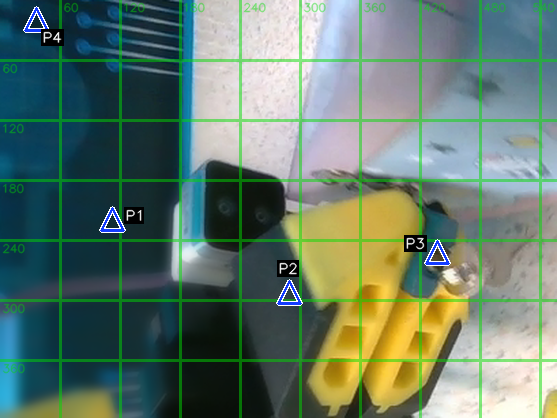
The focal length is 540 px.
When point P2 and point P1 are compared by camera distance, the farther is point P1.
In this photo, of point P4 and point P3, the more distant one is point P4.
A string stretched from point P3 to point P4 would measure seven hundred twenty-two millimetres.
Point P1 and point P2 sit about six hundred thirty-eight millimetres from each other.
